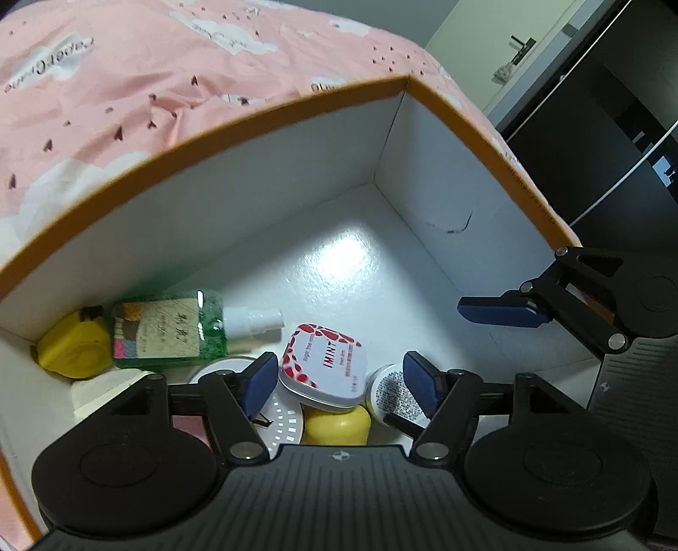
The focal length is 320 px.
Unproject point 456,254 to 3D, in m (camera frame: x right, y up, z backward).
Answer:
(0.086, 0.022, -0.225)

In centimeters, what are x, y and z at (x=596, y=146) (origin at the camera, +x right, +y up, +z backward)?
(147.8, 79.2, -125.6)

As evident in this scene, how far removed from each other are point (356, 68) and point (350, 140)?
0.604 m

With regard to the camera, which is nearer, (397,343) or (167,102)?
(397,343)

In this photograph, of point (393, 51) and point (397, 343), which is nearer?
point (397, 343)

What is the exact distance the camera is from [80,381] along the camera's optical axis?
0.153m

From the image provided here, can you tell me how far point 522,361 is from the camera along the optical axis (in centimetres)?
20.8

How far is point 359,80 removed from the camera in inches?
23.06

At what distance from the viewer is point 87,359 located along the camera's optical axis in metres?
0.150

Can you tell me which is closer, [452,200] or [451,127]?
[451,127]

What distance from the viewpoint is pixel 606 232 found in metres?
1.317

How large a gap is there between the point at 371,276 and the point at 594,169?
6.266ft

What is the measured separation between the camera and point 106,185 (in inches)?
4.14

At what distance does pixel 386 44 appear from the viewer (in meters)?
0.791

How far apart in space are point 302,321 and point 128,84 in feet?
1.199

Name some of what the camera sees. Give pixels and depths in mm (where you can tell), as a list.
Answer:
- box [263, 140]: 148 mm
- mint tin [323, 366]
- pink sheet [126, 63]: 269 mm

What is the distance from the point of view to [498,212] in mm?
171

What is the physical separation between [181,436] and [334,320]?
0.160 metres
